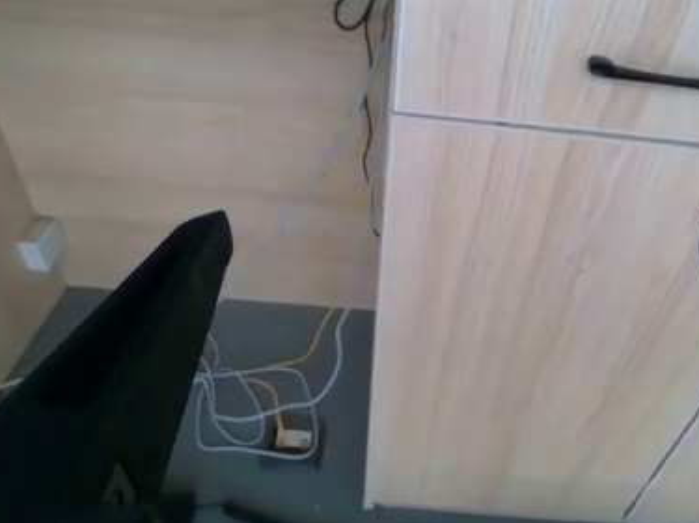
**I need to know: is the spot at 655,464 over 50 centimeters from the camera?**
Yes.

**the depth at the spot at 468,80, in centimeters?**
Close to 50.6 centimeters.

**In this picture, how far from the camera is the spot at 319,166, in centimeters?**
Looks like 113.1 centimeters.

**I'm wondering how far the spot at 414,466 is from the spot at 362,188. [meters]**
0.505 meters or so.

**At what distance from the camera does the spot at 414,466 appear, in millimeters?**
I'd say 941 millimeters.

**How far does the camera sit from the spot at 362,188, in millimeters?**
Roughly 1154 millimeters.

